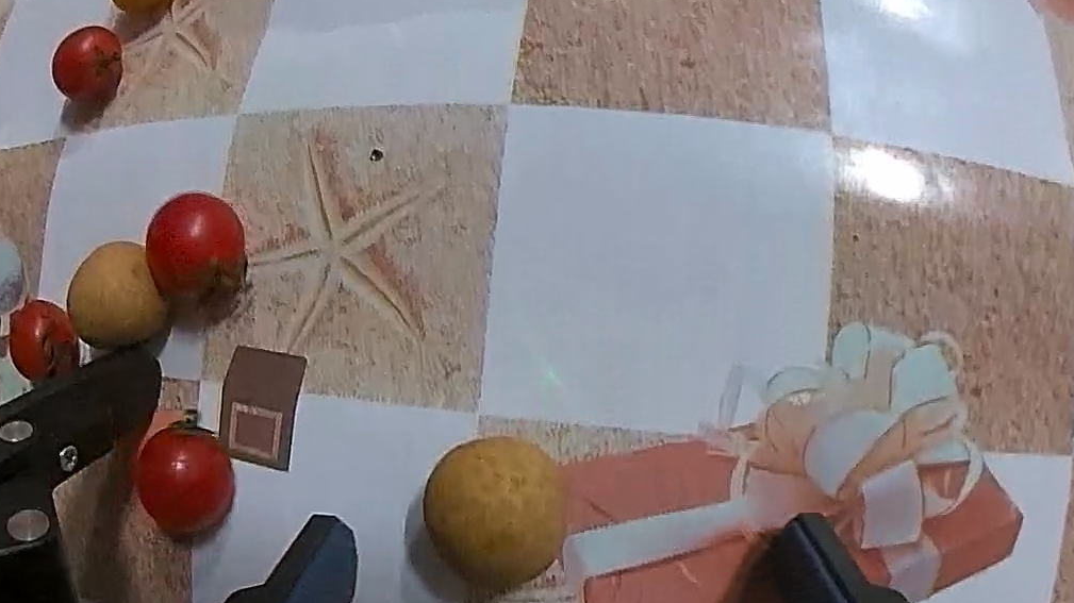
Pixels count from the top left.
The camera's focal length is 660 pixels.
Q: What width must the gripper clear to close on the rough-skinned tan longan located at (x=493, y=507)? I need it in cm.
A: 2.5 cm
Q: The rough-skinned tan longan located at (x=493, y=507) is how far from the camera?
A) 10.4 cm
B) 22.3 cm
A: A
